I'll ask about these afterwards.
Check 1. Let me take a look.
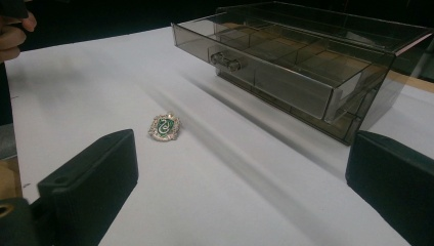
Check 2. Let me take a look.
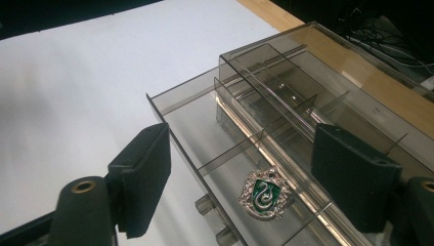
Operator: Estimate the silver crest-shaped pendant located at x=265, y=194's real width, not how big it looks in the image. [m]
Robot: For the silver crest-shaped pendant located at x=265, y=194, the width is 0.035 m.
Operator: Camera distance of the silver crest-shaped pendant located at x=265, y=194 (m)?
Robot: The silver crest-shaped pendant located at x=265, y=194 sits 0.160 m from the camera.
